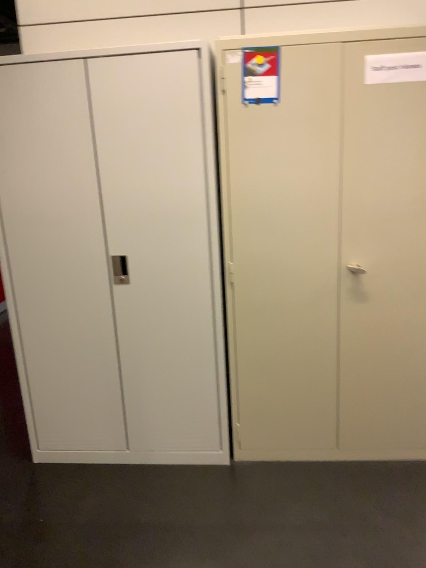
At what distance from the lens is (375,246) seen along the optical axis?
2035 millimetres

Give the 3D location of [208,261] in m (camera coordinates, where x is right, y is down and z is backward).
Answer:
(-0.02, -0.07, -2.06)

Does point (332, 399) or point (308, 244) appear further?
point (332, 399)

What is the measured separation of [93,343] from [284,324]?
34.9 inches

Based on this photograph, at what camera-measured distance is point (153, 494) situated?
2123 mm

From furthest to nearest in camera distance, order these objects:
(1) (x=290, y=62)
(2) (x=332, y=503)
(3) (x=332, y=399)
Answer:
(3) (x=332, y=399) → (2) (x=332, y=503) → (1) (x=290, y=62)

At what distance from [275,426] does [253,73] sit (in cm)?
158

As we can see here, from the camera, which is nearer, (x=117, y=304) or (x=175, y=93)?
(x=175, y=93)

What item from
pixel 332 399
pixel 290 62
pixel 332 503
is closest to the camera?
pixel 290 62

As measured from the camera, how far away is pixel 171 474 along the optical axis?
2242 mm

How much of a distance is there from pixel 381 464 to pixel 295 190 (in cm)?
135

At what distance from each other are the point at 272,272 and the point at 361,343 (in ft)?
1.72

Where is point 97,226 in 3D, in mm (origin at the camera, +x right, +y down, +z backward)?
(-500, -225, -2070)

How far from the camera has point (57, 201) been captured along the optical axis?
6.77ft

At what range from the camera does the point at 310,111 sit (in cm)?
191

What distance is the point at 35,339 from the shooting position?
7.35ft

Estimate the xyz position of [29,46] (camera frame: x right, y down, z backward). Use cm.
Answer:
(-93, -117, -241)

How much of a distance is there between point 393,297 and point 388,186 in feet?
1.59

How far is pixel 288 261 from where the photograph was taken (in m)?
2.06

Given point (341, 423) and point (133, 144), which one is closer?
point (133, 144)

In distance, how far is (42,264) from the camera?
2143 millimetres

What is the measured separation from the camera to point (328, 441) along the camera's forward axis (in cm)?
228

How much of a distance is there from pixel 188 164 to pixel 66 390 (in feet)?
4.01
